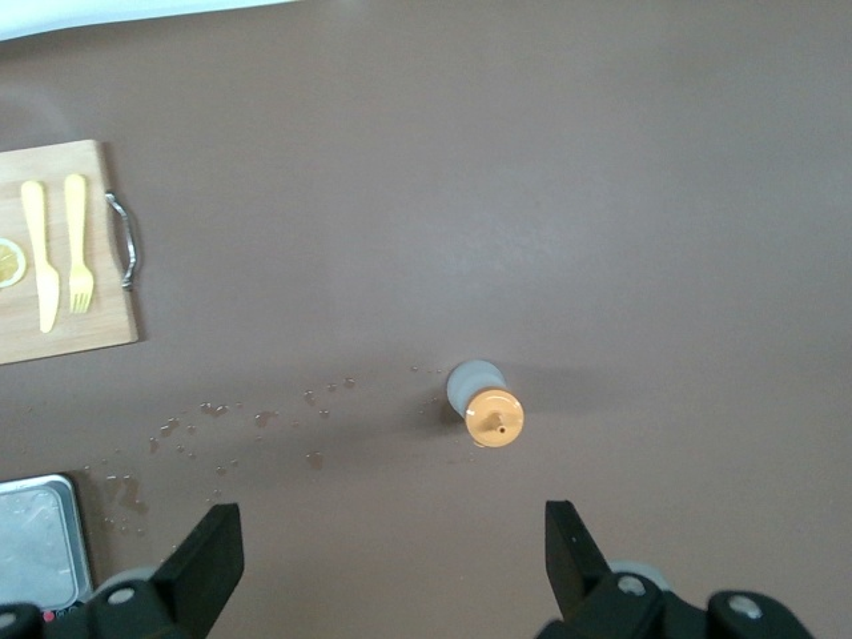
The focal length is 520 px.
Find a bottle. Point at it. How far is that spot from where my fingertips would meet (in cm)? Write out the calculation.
Where the fingertips would meet: pixel (395, 509), depth ≈ 16.4 cm
Bottle: pixel (481, 398), depth ≈ 46.5 cm
Ahead = object depth - fingertip depth = 46.5 - 16.4 = 30.1 cm
Right of the fingertips ≈ 5.8 cm
Down from the fingertips ≈ 1.0 cm
Straight-line distance = √(ahead² + right² + down²) = √(30.1² + 5.8² + 1.0²) = 30.7 cm
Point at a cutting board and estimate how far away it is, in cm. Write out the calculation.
Pixel: (108, 325)
Opposite edges: (36, 148), (69, 352)
Span in the image = √((69 - 36)² + (352 - 148)²) = 207 px
Real span ≈ 23.9 cm
Distance from the camera = focal length × real span / span in the image = 520 × 23.9 / 207 = 60.0 cm
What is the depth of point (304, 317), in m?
0.620
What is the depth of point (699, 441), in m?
0.633
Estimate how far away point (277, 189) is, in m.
0.613
